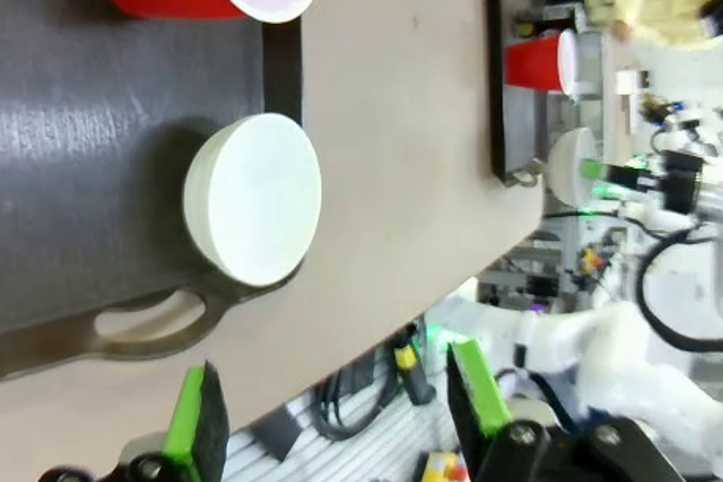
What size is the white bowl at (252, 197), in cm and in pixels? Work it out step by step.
Real size ≈ 11.4 cm
Opposite edges: (252, 115), (252, 287)
Size in pixels = 287 - 115 = 172 px
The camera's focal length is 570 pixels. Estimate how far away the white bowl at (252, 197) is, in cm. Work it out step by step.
Depth = focal length * real size / size in pixels = 570 * 11.4 / 172 = 37.8 cm
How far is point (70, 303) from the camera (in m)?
0.34
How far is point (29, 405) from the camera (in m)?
0.31
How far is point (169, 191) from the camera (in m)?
0.41
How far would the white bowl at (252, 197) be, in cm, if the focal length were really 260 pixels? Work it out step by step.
Depth = focal length * real size / size in pixels = 260 * 11.4 / 172 = 17.2 cm
